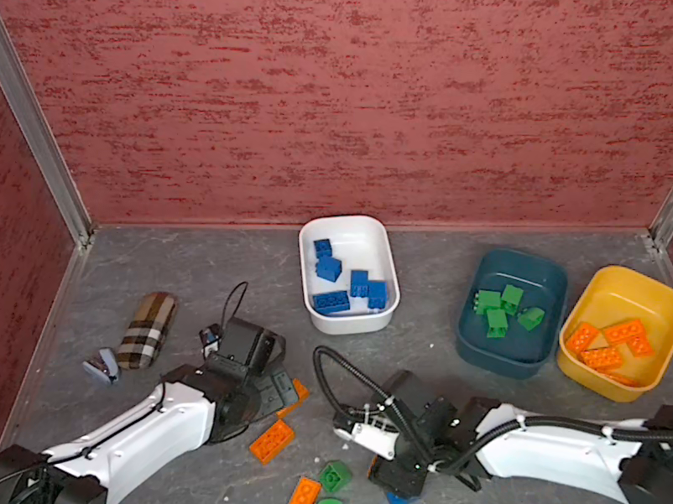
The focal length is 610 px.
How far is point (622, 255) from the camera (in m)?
1.205
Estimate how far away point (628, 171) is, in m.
1.155
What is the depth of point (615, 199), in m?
1.216
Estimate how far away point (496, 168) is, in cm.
114.7
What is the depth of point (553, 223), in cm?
126.8
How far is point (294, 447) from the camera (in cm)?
94.6
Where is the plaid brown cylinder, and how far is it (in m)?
(159, 309), 1.068 m
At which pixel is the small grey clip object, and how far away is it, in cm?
(104, 368), 100.9 cm
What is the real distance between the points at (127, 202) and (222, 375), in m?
0.654
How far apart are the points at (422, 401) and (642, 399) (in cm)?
47.3
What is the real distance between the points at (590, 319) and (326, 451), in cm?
53.4
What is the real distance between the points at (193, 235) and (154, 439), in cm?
73.5
